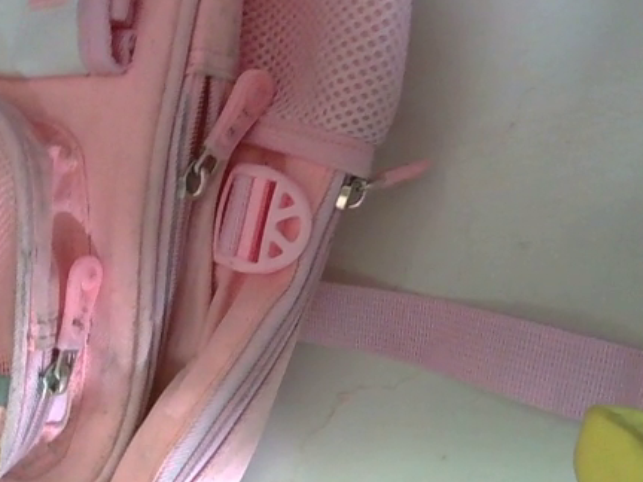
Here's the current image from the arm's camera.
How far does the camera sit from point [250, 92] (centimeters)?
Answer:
Approx. 18.5 centimeters
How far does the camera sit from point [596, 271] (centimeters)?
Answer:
Approx. 19.0 centimeters
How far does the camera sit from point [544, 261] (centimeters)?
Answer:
Approx. 19.7 centimeters
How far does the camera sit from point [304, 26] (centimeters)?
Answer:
Approx. 18.4 centimeters
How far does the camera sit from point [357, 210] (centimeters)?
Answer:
Approx. 22.4 centimeters
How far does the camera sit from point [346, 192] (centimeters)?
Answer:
Approx. 18.6 centimeters
